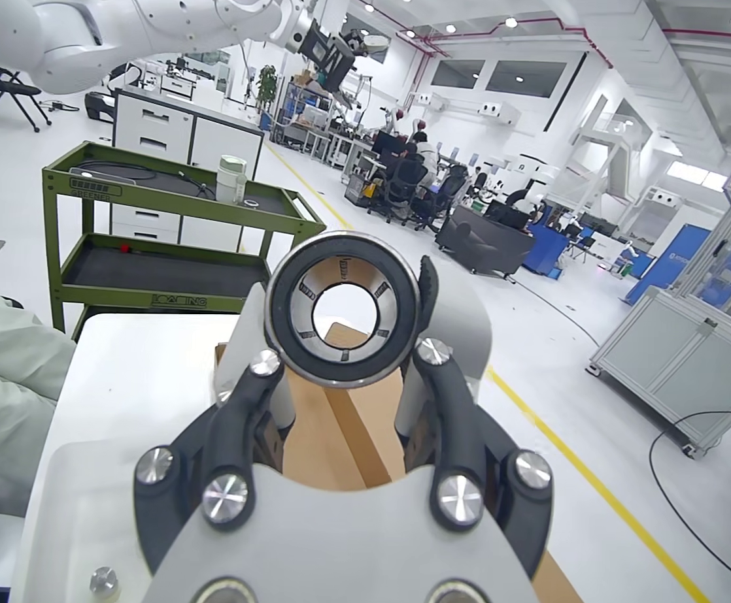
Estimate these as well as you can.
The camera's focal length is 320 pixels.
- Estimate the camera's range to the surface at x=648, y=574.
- The depth is 1.22 metres.
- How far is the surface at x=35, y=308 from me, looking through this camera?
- Approximately 1.20 metres.
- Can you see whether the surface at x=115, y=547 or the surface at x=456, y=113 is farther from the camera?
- I'd go with the surface at x=456, y=113.
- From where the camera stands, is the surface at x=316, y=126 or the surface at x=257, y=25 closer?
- The surface at x=257, y=25 is closer.
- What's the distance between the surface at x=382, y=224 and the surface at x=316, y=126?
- About 3.21 metres apart.
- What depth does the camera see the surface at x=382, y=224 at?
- About 4.28 metres from the camera.
